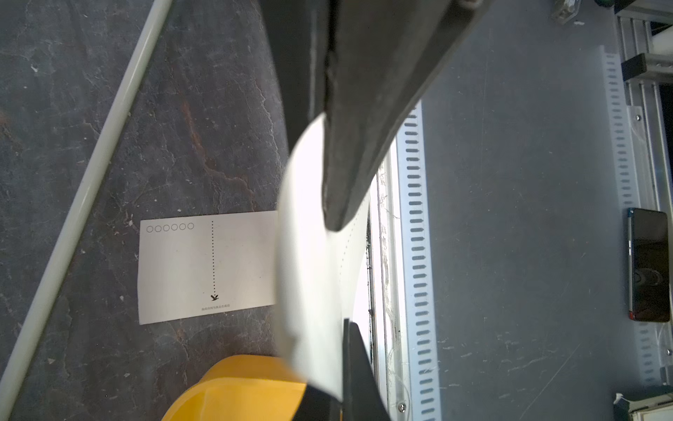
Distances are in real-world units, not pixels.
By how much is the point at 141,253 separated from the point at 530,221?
0.493 meters

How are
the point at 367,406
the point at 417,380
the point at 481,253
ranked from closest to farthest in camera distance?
the point at 367,406 < the point at 417,380 < the point at 481,253

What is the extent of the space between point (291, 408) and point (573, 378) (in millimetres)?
393

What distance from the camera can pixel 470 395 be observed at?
303 millimetres

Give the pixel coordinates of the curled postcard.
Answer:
(313, 255)

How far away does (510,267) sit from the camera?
1.077 feet

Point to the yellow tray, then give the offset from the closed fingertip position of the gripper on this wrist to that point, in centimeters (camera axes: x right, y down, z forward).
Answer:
[232, 394], offset (-11.5, 14.0, 15.5)

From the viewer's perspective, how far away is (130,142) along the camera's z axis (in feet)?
0.830

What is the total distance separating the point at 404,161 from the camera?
0.310 metres

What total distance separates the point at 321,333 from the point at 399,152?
0.276m

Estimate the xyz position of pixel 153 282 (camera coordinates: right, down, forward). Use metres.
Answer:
(-0.194, 0.076, 0.243)

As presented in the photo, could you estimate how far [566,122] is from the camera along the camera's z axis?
0.365 m

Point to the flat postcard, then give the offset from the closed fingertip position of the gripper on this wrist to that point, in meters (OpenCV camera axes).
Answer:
(208, 266), offset (-0.143, 0.013, 0.160)

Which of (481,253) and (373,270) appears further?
(481,253)

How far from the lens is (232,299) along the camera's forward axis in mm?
259

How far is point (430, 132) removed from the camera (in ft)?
1.052

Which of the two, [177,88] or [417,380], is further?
[417,380]

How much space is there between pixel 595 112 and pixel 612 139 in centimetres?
5.0

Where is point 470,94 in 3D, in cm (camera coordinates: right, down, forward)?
(18.8, -14.8, 33.7)

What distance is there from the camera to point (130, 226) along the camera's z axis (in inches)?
9.75
